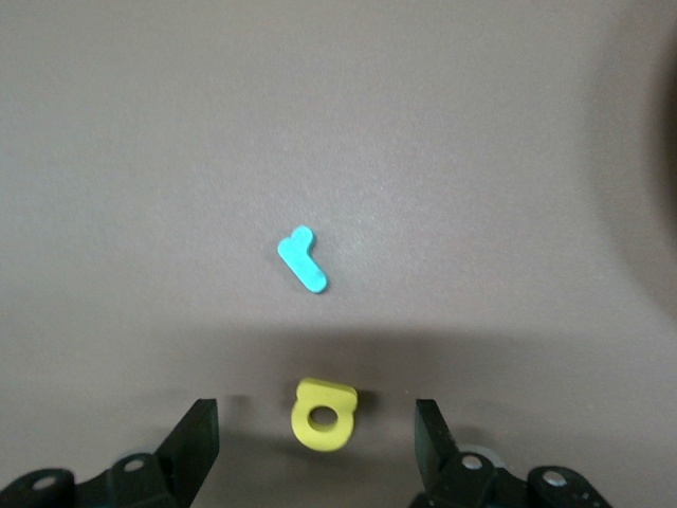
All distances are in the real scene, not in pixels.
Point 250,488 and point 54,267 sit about 12 centimetres from each other.
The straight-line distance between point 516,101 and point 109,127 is 18 centimetres.
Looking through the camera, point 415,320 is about 17 centimetres away.
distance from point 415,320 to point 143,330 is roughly 11 centimetres
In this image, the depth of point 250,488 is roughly 17 centimetres.
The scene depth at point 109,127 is 18 centimetres.
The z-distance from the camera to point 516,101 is 17 centimetres.
